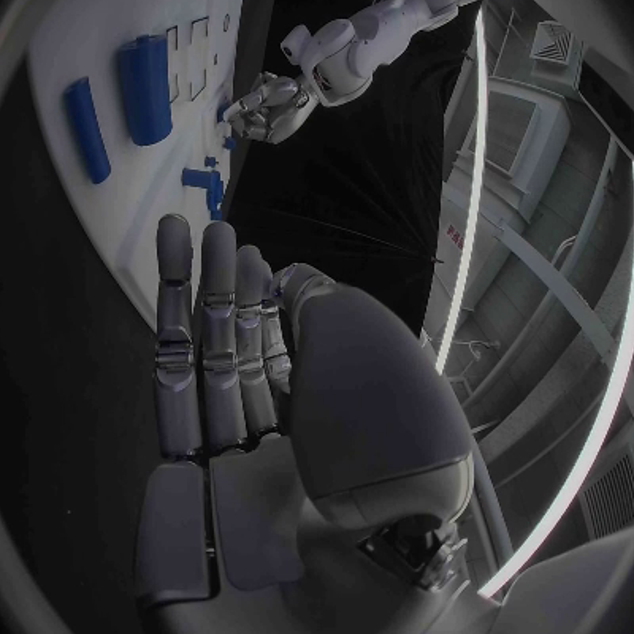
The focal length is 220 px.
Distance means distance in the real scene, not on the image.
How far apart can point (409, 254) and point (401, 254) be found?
0.214 ft

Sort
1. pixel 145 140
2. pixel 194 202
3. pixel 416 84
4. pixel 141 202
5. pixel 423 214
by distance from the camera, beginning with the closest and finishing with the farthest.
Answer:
pixel 145 140
pixel 141 202
pixel 194 202
pixel 416 84
pixel 423 214

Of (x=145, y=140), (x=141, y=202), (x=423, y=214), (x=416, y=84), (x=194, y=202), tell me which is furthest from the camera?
(x=423, y=214)

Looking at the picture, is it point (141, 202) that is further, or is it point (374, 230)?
point (374, 230)

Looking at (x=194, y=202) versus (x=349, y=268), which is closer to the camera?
(x=194, y=202)

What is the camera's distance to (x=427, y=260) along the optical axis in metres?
1.34

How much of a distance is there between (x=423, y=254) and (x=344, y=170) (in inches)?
28.12

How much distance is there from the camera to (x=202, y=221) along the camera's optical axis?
36.4 cm

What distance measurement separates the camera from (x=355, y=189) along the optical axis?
3.440ft

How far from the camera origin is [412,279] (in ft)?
4.43

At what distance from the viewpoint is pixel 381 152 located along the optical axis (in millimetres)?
983

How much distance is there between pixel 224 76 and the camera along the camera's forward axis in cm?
25.2

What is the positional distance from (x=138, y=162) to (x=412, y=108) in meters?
1.30

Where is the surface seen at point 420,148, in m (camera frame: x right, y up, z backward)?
(0.601, 0.774, -0.998)

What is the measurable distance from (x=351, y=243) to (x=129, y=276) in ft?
3.54

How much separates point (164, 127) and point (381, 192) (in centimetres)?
117.1

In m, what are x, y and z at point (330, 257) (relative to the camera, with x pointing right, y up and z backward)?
(0.074, 0.261, -1.156)

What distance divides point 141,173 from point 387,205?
120.8 centimetres

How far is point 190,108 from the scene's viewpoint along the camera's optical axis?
0.609 feet

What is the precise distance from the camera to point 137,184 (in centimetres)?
13.5

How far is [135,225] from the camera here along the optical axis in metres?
0.15

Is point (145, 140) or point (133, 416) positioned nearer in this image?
point (145, 140)

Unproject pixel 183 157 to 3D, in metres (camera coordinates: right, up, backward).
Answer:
(-0.167, 0.157, -0.206)
